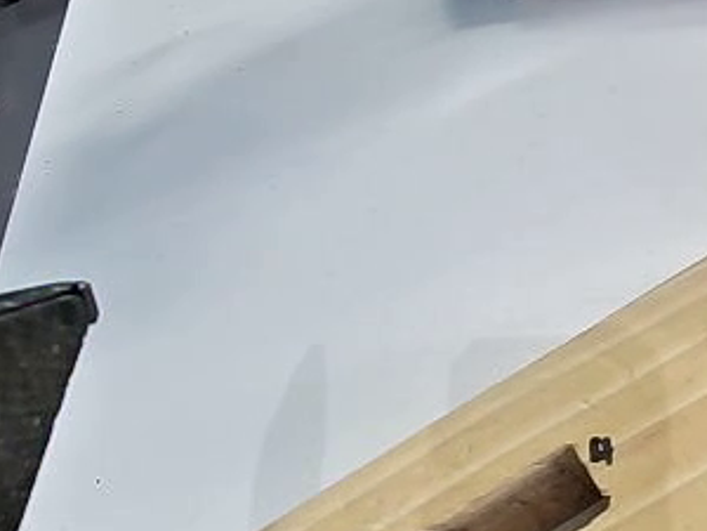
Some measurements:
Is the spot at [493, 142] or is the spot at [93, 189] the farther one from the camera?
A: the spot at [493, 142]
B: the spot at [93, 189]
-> B
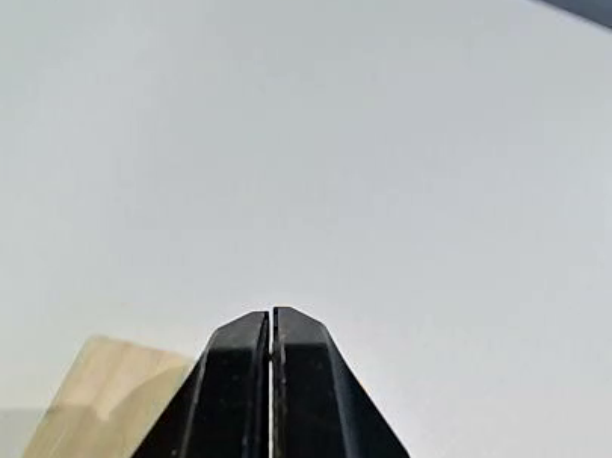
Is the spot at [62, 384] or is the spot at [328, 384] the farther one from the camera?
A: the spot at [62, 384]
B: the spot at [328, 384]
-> A
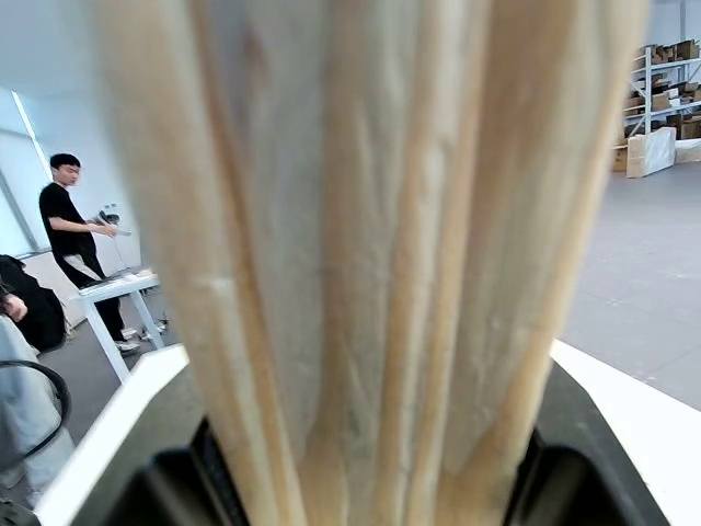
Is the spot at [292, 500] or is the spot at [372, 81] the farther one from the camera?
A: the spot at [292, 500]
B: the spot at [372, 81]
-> A
